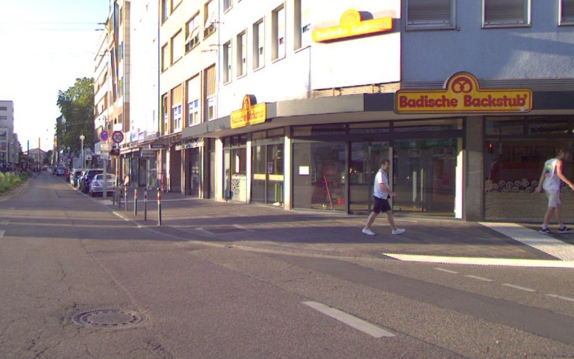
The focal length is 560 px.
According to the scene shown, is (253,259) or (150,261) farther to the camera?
(253,259)

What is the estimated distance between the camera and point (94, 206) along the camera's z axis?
2176cm

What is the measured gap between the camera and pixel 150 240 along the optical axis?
11908 millimetres

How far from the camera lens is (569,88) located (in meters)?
13.8

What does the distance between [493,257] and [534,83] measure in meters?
6.57

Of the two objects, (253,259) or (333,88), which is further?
(333,88)

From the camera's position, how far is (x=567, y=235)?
43.6 feet

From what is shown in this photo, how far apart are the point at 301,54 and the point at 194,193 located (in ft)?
48.0

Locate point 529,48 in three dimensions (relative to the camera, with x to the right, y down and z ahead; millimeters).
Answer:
(5996, -3207, 15475)

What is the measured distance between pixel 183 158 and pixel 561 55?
20.5 m

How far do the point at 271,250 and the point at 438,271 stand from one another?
3153 mm

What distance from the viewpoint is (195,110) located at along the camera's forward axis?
30069mm

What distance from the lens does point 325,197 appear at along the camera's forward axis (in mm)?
19057

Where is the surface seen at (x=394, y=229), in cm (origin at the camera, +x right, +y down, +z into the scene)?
(244, 112, 1386)

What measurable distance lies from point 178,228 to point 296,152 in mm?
5529

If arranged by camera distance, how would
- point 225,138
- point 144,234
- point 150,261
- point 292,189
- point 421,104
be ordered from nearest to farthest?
point 150,261 < point 144,234 < point 421,104 < point 292,189 < point 225,138

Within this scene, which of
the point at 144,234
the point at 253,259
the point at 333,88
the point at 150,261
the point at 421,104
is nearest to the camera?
the point at 150,261

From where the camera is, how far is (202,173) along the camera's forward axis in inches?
1104

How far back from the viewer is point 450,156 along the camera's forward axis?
2131 centimetres

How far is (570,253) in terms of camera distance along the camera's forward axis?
11319 mm

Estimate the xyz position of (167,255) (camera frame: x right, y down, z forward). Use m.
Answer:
(-2.11, 1.29, 9.70)

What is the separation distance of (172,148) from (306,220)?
2080 cm

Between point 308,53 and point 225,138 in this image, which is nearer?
point 308,53
